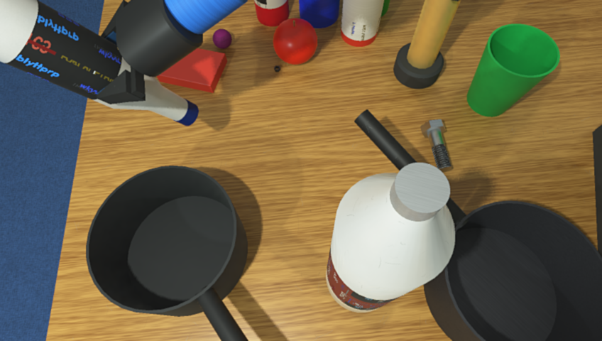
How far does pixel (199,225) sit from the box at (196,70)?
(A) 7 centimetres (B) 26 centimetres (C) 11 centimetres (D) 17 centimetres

(B) 26 centimetres

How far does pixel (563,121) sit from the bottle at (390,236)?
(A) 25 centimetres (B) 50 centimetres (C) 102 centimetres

(B) 50 centimetres

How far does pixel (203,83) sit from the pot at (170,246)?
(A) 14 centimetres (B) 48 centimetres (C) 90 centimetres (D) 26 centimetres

(D) 26 centimetres

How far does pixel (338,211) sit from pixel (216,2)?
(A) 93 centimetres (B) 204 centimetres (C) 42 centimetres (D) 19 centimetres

(D) 19 centimetres

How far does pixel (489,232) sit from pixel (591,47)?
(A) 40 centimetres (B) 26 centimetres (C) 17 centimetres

(A) 40 centimetres

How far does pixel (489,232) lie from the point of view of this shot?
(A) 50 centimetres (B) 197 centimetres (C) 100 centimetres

(A) 50 centimetres

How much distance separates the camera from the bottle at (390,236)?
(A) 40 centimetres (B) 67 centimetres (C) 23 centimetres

(C) 23 centimetres

